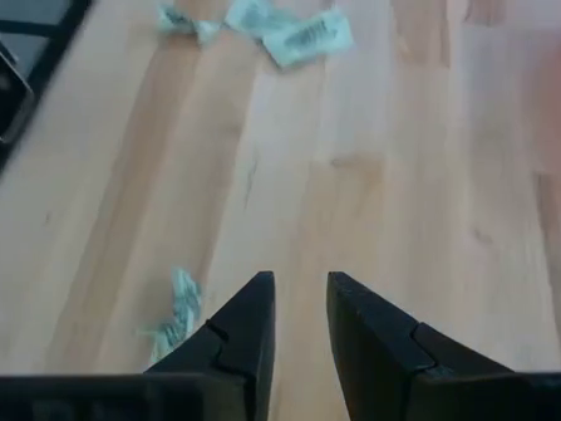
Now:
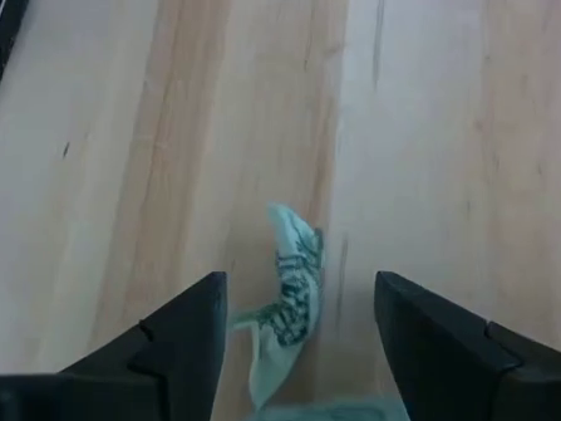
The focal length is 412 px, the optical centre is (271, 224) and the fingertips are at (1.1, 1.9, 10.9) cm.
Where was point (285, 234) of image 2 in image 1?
[179, 284]
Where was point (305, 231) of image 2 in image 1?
[191, 285]
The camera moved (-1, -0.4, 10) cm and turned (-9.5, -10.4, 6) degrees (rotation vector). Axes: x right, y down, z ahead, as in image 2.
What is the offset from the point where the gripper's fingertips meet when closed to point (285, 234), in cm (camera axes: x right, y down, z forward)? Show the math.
Match in image 1: (179, 284)
Lens distortion: small
Without the rotation = (179, 284) rotated by (9.5, 10.4, -6) degrees = (259, 220)
Shift in x = 259 - 285 = -26 px
Pixels from centre = 259 - 271 = -12 px
Depth = (focal length * move right - pixels from centre * move ahead) / shift = (412 * (-1) - (-12) * 10) / (-26) = (-412 - (-120)) / (-26) = -292 / (-26) = 11.2 cm
Right of the camera = (x - centre x) * depth / focal length = (285 - 271) * 11.2 / 412 = 0.4 cm
Down from the camera = (y - centre y) * depth / focal length = (234 - 224) * 11.2 / 412 = 0.3 cm
From the fingertips = (right, down, depth) - fingertips = (0.4, 0.3, 11.2) - (1.1, 1.9, 10.9) = (-0.7, -1.6, 0.3) cm
Between the fingers? maybe
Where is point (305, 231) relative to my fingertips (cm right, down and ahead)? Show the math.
Match in image 1: (191, 285)
Lens distortion: small
Without the rotation = (191, 285) rotated by (9.5, 10.4, -6) degrees = (270, 220)
Shift in x = 270 - 305 = -35 px
Pixels from centre = 270 - 271 = -1 px
Depth = (focal length * move right - pixels from centre * move ahead) / shift = (412 * (-1) - (-1) * 10) / (-35) = (-412 - (-10)) / (-35) = -402 / (-35) = 11.5 cm
Right of the camera = (x - centre x) * depth / focal length = (305 - 271) * 11.5 / 412 = 0.9 cm
Down from the camera = (y - centre y) * depth / focal length = (231 - 224) * 11.5 / 412 = 0.2 cm
From the fingertips = (right, down, depth) - fingertips = (0.9, 0.2, 11.5) - (1.1, 1.9, 10.9) = (-0.2, -1.7, 0.6) cm
Between the fingers? maybe
